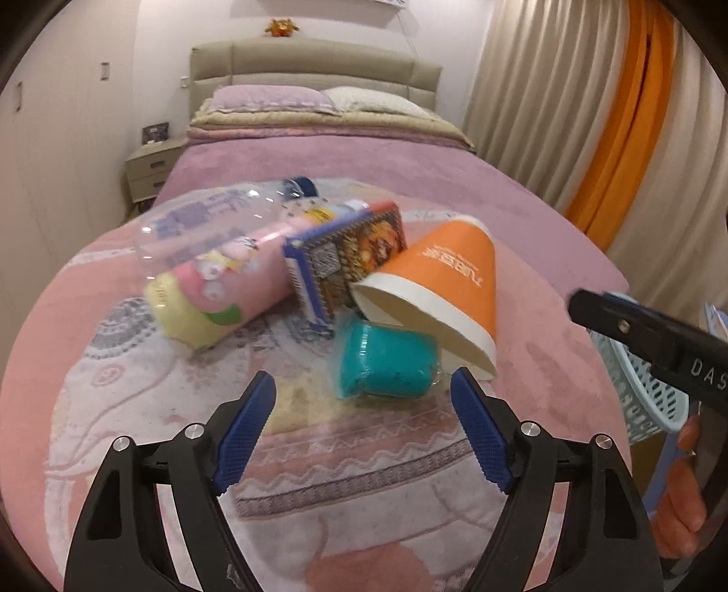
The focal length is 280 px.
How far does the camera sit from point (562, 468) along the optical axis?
5.7 cm

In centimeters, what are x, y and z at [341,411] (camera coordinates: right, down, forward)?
(-1.3, 6.3, 15.2)

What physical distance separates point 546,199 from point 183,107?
2.694 metres

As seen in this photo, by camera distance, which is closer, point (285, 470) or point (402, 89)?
point (285, 470)

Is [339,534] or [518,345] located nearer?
[339,534]

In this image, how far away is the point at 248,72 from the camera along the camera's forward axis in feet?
4.094

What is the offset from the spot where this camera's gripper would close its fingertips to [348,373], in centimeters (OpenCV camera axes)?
(-0.8, 0.4, 1.7)

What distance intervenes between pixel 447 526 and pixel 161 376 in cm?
19.0

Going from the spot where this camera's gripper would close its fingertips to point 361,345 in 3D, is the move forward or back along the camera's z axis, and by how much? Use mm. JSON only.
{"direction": "forward", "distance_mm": 21}

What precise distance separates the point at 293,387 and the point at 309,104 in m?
1.514

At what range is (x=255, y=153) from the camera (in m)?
0.948

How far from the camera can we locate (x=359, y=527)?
0.106 m

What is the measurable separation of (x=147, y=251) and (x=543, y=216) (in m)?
1.350

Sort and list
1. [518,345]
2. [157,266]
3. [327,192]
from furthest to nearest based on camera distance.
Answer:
[327,192]
[518,345]
[157,266]

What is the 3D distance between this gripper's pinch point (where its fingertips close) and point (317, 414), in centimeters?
4.3

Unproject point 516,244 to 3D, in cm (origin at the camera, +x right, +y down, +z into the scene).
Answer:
(45.6, -16.8, 74.4)

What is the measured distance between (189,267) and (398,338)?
12.5cm

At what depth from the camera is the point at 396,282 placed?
16.2cm

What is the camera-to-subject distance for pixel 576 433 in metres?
0.151

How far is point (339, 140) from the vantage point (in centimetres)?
120.7

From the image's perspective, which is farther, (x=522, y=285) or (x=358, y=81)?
(x=358, y=81)

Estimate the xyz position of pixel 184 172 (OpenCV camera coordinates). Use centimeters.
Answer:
(-64.8, -45.8, 77.9)

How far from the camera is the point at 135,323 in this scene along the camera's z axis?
155mm

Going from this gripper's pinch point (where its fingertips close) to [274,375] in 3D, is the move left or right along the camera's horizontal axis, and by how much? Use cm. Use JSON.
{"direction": "left", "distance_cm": 5.4}

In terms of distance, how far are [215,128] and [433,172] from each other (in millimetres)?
1043

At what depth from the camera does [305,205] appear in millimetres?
218

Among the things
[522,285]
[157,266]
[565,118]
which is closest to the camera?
[157,266]
